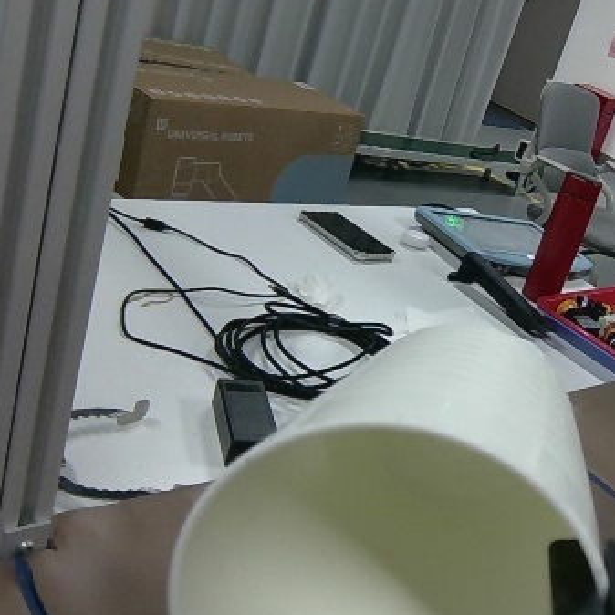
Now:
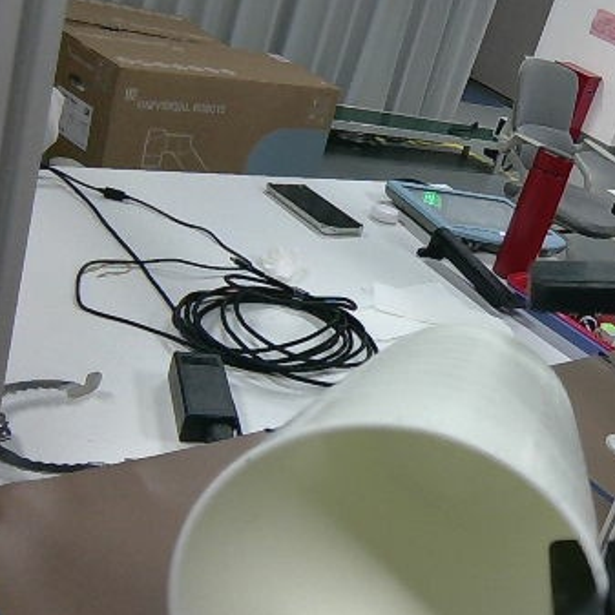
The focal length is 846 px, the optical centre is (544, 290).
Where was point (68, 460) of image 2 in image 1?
[121, 487]
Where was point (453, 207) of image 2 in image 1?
[481, 231]
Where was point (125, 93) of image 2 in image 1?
[155, 124]
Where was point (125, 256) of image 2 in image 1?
[167, 285]
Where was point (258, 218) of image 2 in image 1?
[293, 245]
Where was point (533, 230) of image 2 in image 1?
[562, 254]
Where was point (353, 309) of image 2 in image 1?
[388, 334]
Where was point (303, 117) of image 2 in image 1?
[329, 143]
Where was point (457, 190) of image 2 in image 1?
[484, 215]
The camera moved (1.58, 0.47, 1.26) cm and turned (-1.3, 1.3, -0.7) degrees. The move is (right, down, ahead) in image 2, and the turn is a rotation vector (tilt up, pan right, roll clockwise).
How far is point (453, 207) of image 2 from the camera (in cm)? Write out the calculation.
Same point in image 1: (481, 231)
Lens distortion: small
Without the rotation = (481, 231) rotated by (1.3, -1.3, 0.7) degrees = (462, 211)
Disparity in x = 462 - 453 = 9 px, too small to triangulate
Depth ≈ 152.4 cm
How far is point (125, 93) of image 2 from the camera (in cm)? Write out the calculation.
Same point in image 1: (155, 124)
Lens distortion: small
Without the rotation = (155, 124) rotated by (1.3, -1.3, 0.7) degrees = (132, 97)
Disparity in x = 132 - 125 = 7 px, too small to triangulate
Depth ≈ 259.6 cm
